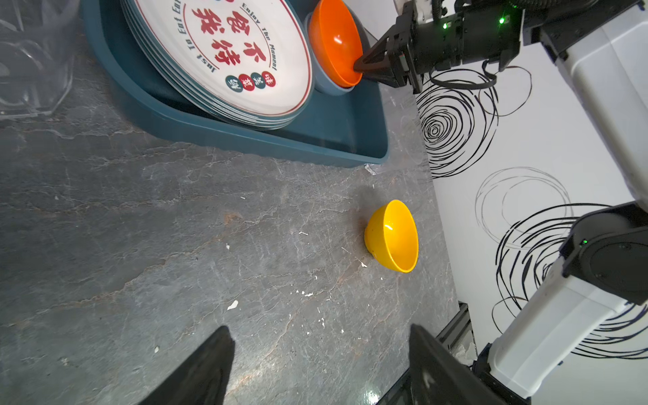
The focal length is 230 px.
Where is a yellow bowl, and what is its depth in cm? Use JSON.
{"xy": [395, 218], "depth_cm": 40.9}
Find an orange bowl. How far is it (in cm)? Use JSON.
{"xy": [334, 35], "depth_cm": 35.8}
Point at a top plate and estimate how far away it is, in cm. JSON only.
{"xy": [239, 51], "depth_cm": 25.4}
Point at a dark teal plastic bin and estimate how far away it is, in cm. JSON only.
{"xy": [336, 134], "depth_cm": 39.0}
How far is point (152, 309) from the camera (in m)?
0.183
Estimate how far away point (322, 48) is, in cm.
30.8
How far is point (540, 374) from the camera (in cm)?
30.4
